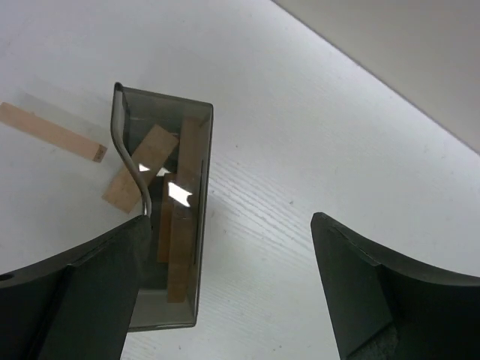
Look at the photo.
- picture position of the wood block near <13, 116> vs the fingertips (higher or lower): Higher.
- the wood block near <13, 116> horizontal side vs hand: Left.
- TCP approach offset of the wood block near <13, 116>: 11.3 centimetres.
